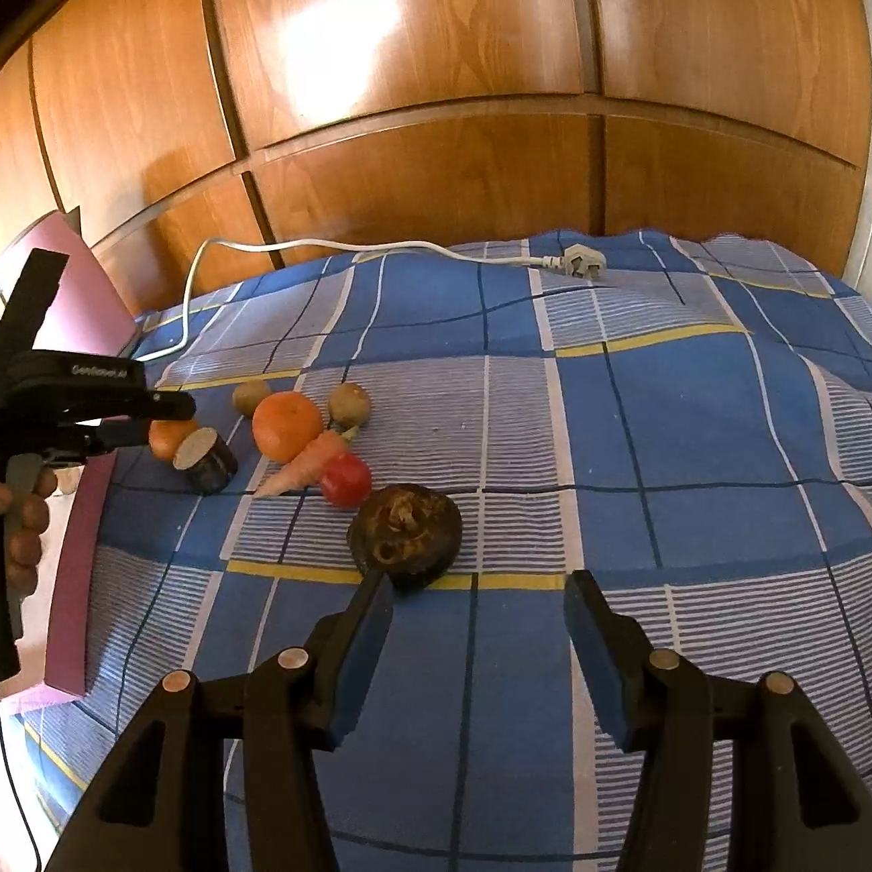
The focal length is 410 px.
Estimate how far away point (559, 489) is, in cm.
18.8
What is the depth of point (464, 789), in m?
0.108
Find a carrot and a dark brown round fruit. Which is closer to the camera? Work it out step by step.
Carrot: at (302, 470), depth ≈ 19.7 cm
Dark brown round fruit: at (406, 531), depth ≈ 15.5 cm
Compare the depths: 15.5 < 19.7
Closer: dark brown round fruit
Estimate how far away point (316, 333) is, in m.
0.305
